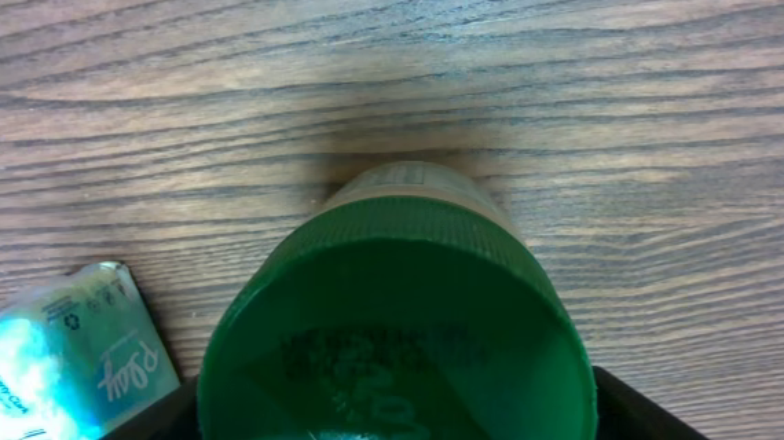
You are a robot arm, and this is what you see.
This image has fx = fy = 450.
In this wrist photo, which way must the teal packet be shifted sideways to sit at the horizontal centre? Return JSON.
Answer: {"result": "right"}
To get to the teal packet in this view, which way must the green cap @ (398, 362) slide, left or right? Return JSON.
Answer: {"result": "left"}
The teal packet doesn't move, so does the green cap @ (398, 362) have to travel farther from the camera or closer to the camera to get to it? Return JSON.
Answer: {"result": "farther"}
